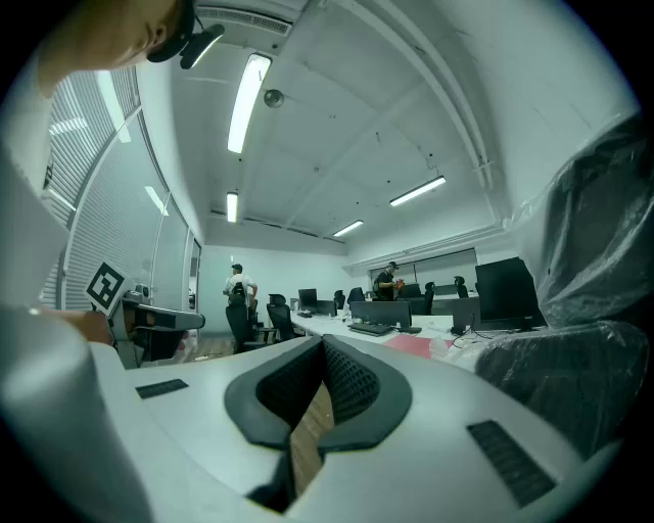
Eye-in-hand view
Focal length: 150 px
Question: How far off is point [226, 327] from whoever took this picture, in centimeters? Number only.
Answer: 343

Question: How far is point [240, 225] from where the picture was taken, in centimeters? Number only.
Answer: 437

Question: Depth estimate for point [322, 194], please. Give it in centimeters. Number only.
Answer: 369

Question: Please report the distance between the lens and point [213, 263]. Give it in centimeters. Number only.
Answer: 366

